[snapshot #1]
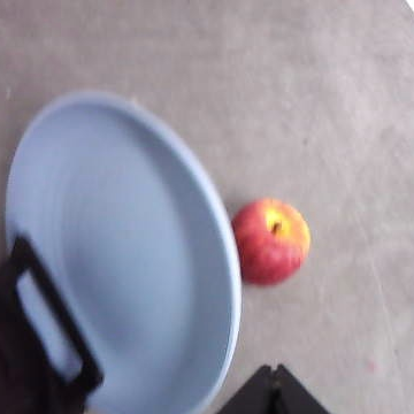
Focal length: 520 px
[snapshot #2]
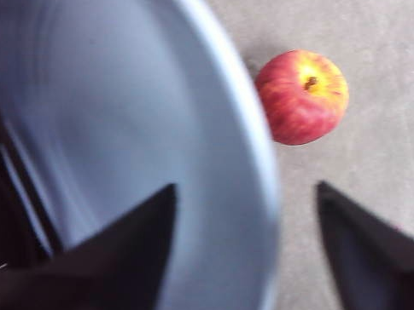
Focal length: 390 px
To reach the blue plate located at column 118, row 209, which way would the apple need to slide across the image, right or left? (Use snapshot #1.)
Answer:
left
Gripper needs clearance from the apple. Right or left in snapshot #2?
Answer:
left
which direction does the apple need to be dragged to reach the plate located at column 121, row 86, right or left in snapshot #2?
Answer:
left
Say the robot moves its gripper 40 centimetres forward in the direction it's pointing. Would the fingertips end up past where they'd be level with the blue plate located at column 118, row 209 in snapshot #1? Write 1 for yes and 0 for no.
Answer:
1
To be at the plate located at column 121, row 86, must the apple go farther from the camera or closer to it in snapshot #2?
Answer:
closer
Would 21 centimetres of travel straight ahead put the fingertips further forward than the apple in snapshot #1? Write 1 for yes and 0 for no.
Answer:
0
